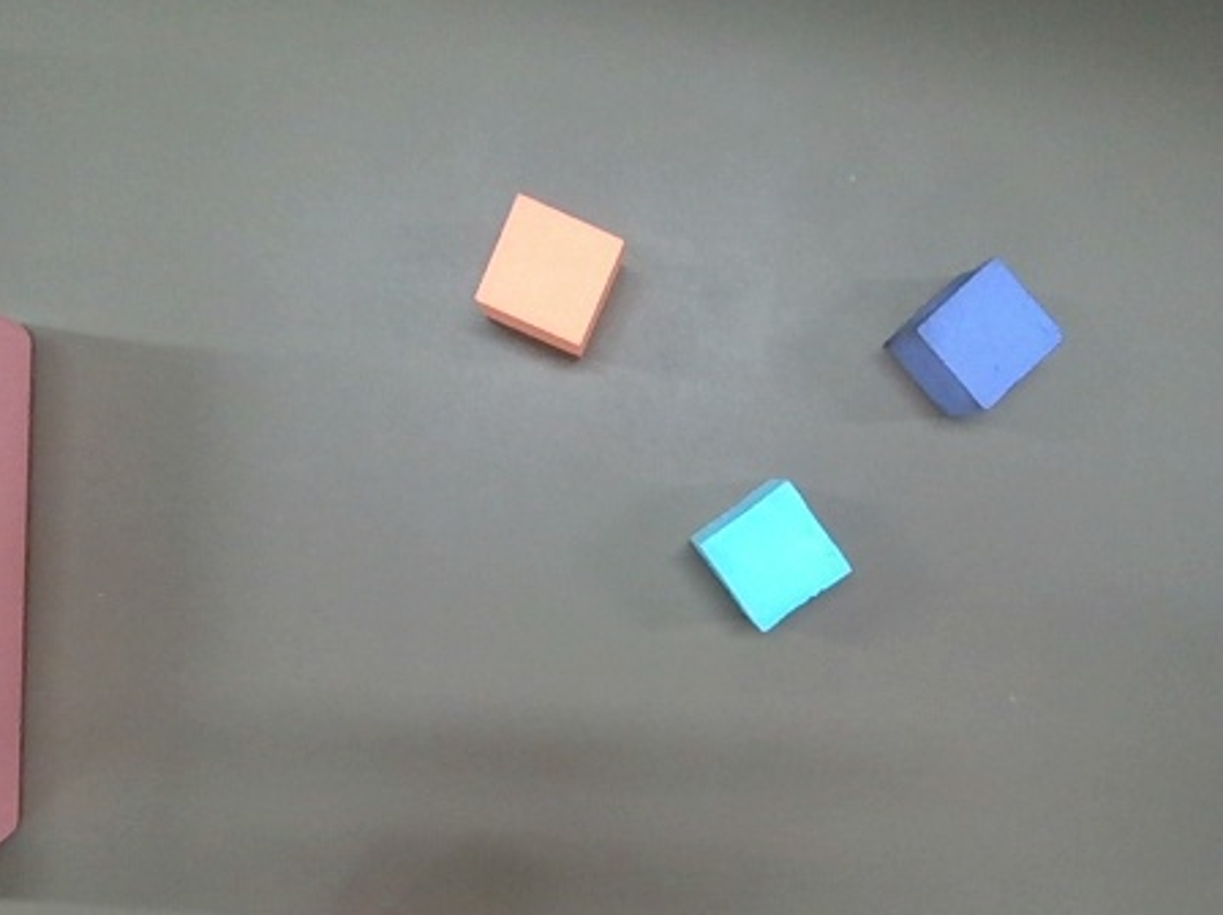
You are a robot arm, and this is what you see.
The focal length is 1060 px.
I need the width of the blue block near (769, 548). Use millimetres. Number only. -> 61
